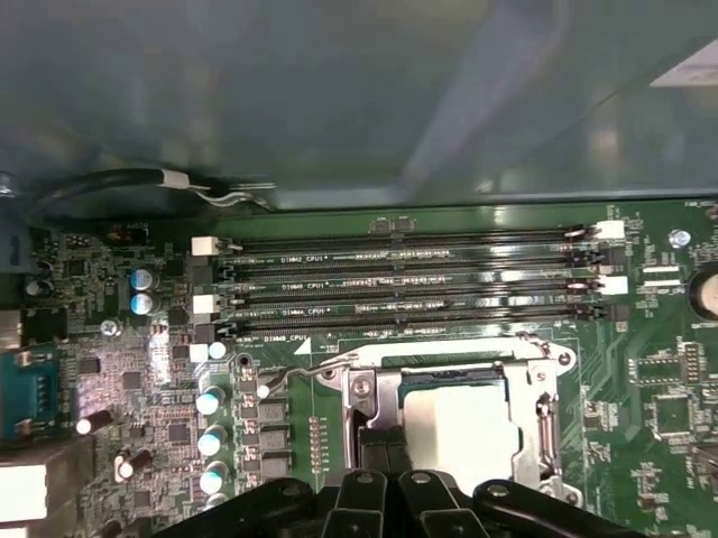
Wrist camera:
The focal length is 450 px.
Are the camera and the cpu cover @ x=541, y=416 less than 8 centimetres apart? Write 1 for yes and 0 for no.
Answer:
0
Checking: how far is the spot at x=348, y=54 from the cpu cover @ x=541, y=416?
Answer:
roughly 15.4 centimetres
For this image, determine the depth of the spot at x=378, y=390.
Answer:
roughly 16.7 centimetres
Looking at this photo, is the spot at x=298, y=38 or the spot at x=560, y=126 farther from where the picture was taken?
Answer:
the spot at x=560, y=126
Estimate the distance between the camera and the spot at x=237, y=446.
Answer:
roughly 17.0 centimetres
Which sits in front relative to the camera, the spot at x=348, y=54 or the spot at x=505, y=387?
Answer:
the spot at x=348, y=54
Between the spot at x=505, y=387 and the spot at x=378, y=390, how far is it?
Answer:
roughly 4.8 centimetres
